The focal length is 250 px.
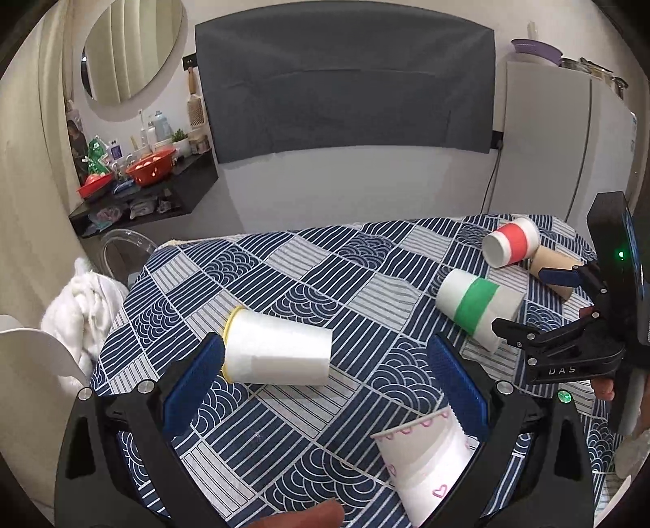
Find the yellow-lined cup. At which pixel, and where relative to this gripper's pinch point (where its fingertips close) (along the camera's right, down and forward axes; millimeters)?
[278, 351], offset (-37, 34, 62)

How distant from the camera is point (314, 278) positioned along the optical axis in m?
0.338

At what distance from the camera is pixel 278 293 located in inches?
12.68

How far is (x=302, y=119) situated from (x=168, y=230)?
0.814 m

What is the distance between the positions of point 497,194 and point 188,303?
1242 mm

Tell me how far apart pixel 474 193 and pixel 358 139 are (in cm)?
60.8

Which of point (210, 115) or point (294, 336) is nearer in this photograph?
point (294, 336)

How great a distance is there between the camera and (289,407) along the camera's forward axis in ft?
0.675

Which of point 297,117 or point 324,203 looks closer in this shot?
point 297,117

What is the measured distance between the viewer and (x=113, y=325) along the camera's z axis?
0.273m

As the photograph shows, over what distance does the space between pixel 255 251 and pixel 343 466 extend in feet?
1.057

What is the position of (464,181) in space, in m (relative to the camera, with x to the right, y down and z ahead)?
(0.626, -0.377, 0.952)

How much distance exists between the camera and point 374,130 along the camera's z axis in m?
0.823

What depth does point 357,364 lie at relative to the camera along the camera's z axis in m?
0.238

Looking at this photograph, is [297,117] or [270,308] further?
[297,117]

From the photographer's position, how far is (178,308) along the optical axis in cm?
30.6

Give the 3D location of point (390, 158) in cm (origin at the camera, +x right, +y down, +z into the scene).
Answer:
(25.9, -42.0, 89.7)

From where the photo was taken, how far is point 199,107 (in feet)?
2.326
